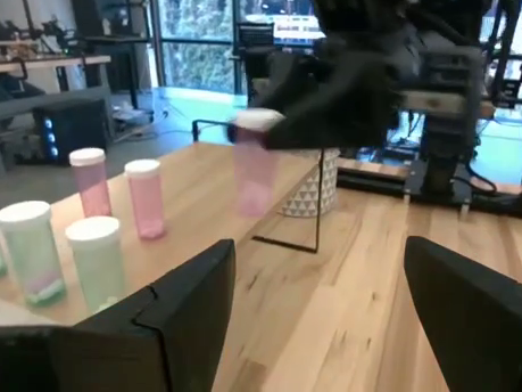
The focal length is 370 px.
If something struck the pink bottle at (141, 169) on its right as seen in the photo, would the pink bottle at (141, 169) move toward the edge or the middle of the frame? -> The edge
Scanning the photo from its right edge to its left, does the centre come before or after the pink bottle at (141, 169)? -> Before
